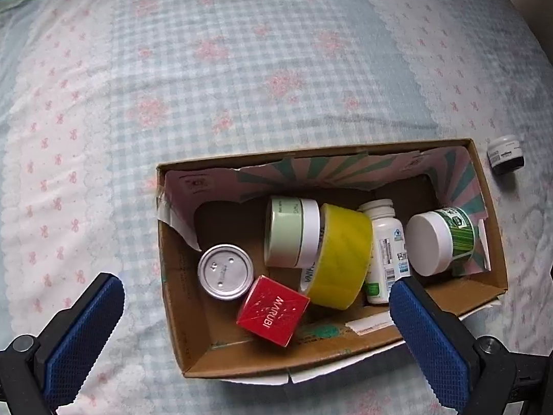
closer to camera (the yellow tape roll vs the small white bottle) = the yellow tape roll
length (the yellow tape roll) = 0.09 metres
